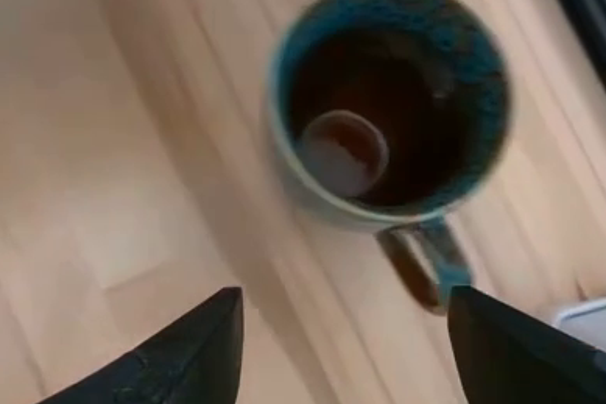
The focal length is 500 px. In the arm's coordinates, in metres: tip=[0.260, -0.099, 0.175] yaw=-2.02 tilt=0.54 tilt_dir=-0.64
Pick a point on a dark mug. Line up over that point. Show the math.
Dark mug: pixel (387, 105)
Where the gripper would land: (286, 302)
Gap right in the image: about 0.053 m
Gap up in the image: about 0.108 m
Image right, in the arm's axes = (cos(yaw), sin(yaw)) = (cos(-2.02), sin(-2.02)) = (-0.434, -0.901)
Image up, in the arm's axes = (-sin(yaw), cos(yaw)) = (0.901, -0.434)
Move = gap right * image right + gap up * image up = 0.053 * (-0.434, -0.901) + 0.108 * (0.901, -0.434) = (0.074, -0.095) m
Goal = tip + move = (0.260, -0.099) + (0.074, -0.095) = (0.334, -0.194) m
Distance to move = sqrt(0.074^2 + (-0.095)^2) = 0.120 m
Lined up already (within 0.02 m)? 0.120 >= 0.02, so no
